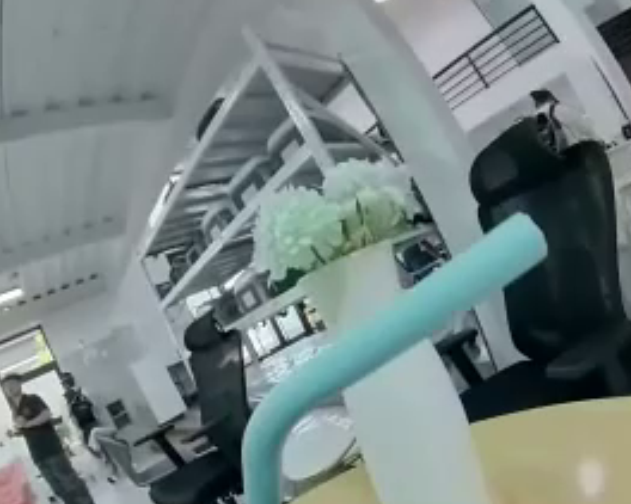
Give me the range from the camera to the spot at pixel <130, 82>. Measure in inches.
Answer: Its depth is about 93.9in.
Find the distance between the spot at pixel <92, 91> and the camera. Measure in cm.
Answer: It's roughly 223.1cm from the lens.
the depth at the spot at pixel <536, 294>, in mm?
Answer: It's about 1050mm away.
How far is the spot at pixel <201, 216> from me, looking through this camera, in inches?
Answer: It's 99.8in away.
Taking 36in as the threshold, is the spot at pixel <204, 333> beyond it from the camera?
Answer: Yes.
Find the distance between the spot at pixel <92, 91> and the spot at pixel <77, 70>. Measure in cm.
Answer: That's roughly 23.9cm.
